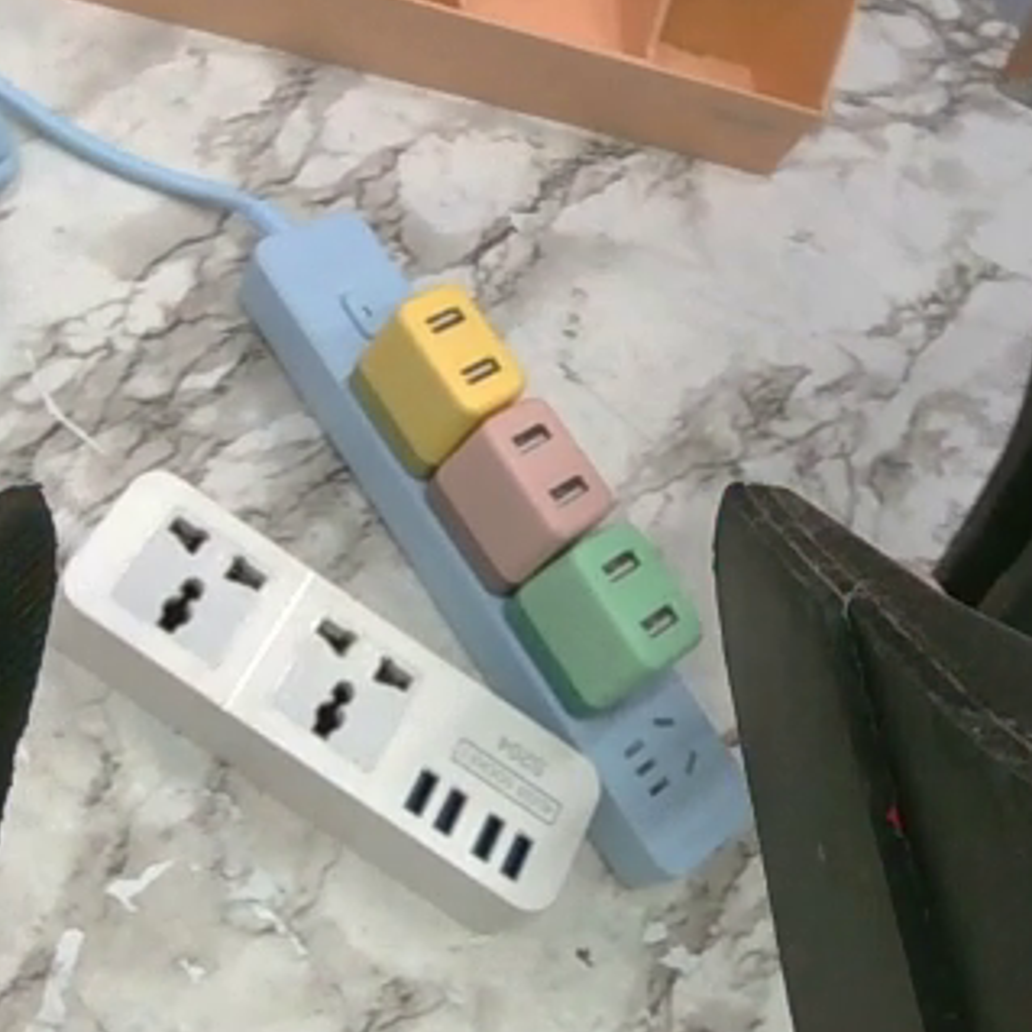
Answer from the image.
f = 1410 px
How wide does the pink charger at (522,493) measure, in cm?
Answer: 4.5 cm
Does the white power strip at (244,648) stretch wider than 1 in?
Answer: yes
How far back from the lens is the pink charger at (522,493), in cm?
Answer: 38.5 cm
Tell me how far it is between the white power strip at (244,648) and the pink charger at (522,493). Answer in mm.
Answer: 86 mm
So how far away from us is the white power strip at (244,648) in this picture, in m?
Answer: 0.374 m
